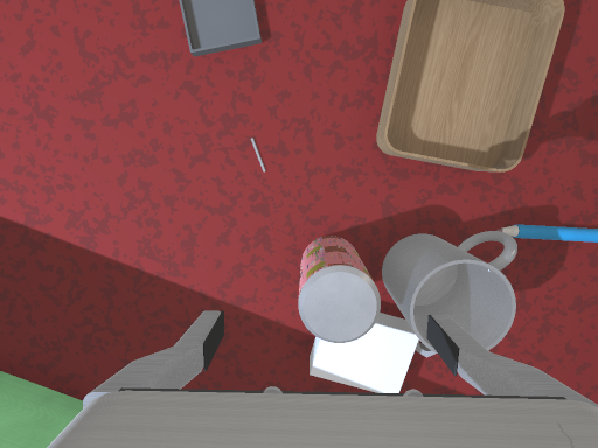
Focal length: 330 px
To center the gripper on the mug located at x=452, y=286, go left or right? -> right
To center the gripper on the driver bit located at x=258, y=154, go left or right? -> left
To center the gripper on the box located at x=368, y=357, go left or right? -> right
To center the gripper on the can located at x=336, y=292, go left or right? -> right
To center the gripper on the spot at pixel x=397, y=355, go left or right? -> right
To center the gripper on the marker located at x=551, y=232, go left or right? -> right
